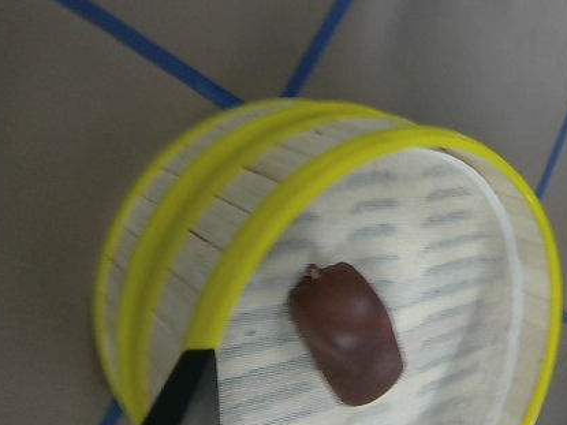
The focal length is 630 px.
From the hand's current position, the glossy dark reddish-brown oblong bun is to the left.
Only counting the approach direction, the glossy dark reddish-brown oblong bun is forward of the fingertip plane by 116 millimeters.
